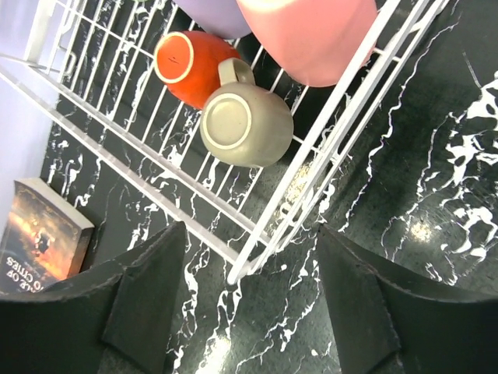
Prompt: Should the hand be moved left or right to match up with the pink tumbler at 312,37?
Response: right

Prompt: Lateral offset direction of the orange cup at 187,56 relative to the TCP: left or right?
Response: left

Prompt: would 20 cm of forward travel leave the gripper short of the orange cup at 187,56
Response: no

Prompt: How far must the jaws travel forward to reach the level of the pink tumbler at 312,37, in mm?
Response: roughly 97 mm

